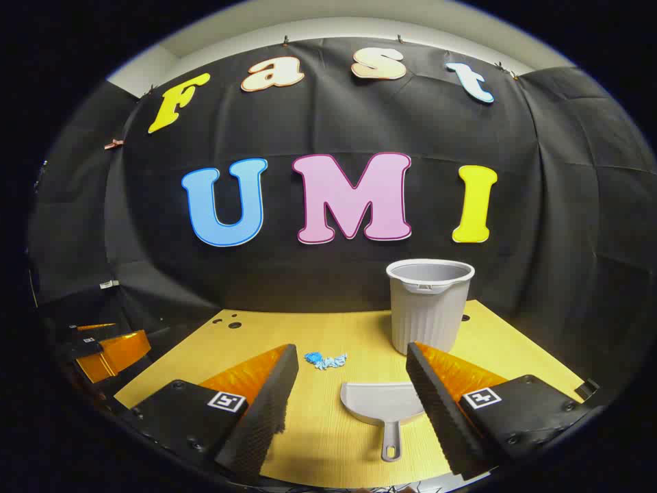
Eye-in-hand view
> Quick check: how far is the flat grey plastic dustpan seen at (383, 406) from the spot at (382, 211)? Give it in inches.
22.8 in
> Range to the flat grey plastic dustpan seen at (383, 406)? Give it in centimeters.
30.4 cm
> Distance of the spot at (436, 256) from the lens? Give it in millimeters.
673 mm
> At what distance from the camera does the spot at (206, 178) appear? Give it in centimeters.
62.4 cm
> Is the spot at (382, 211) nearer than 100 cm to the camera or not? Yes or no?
yes
